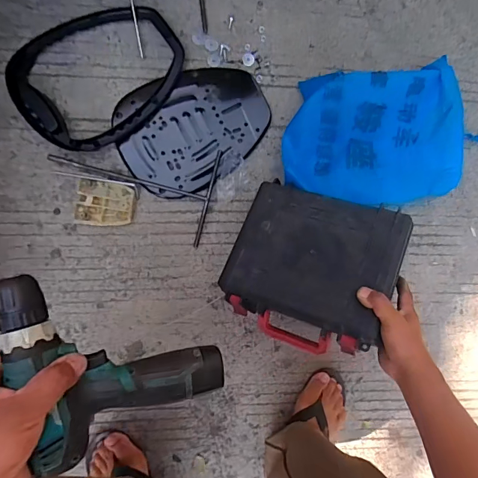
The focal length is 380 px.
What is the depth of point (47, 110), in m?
0.679
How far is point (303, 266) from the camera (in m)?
0.587
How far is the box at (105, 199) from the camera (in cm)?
72.2
